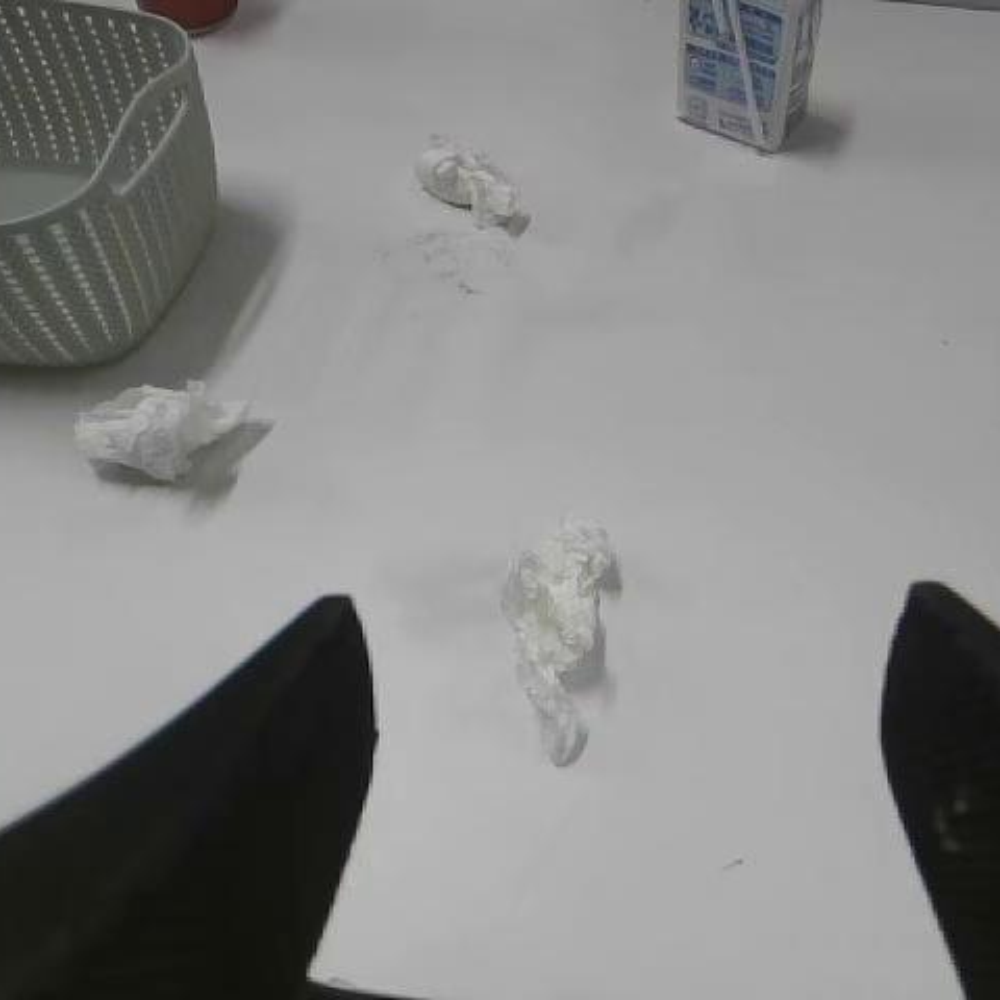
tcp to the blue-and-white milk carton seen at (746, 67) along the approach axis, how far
roughly 17.2 in
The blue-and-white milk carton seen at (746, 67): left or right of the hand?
right
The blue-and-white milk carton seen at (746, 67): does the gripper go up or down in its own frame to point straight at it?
up
